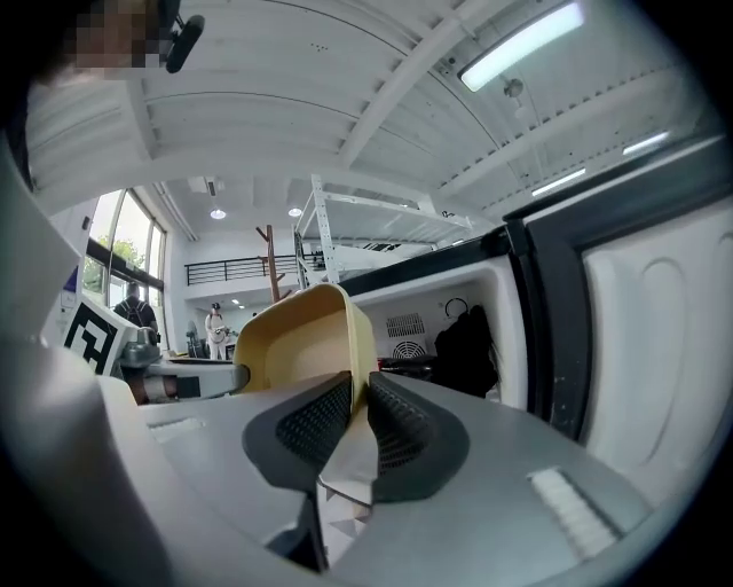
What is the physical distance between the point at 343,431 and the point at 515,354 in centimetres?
15.7

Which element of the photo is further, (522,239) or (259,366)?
(259,366)

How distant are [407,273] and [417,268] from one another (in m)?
0.012

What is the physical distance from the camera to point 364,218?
1.261m

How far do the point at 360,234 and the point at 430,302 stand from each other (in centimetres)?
135.2

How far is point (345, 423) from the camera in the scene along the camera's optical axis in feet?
0.298

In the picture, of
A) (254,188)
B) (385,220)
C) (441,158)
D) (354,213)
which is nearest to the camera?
(354,213)

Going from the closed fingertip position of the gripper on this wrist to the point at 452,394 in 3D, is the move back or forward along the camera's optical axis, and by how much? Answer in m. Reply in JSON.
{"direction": "back", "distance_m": 0.036}

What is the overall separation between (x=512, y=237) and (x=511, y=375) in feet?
0.445

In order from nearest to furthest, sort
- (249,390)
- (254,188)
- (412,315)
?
(249,390) → (412,315) → (254,188)

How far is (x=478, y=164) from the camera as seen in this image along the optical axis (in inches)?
80.46

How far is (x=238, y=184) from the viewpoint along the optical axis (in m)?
3.386

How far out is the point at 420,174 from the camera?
2288 millimetres

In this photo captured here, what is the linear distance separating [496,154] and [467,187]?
0.796m

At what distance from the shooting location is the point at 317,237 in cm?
143.9

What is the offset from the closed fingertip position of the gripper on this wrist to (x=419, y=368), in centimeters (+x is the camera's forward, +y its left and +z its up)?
(20.3, -11.3, -10.3)

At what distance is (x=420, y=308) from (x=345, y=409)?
1.013 feet

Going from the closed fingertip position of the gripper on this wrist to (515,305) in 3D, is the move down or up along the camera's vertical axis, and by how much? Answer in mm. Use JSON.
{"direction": "up", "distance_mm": 38}

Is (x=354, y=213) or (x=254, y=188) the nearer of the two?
(x=354, y=213)

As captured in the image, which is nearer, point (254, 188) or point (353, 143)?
point (353, 143)

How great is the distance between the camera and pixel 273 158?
127.8cm

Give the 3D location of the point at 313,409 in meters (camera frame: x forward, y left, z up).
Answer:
(0.069, 0.024, -0.056)

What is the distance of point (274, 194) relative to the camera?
4.142 m

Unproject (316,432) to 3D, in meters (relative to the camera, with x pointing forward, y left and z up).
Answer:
(0.068, 0.023, -0.070)

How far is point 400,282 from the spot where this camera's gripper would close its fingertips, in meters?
0.102

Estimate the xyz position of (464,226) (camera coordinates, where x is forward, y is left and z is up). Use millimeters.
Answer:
(1821, -1178, 730)

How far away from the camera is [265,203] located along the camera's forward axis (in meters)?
4.410
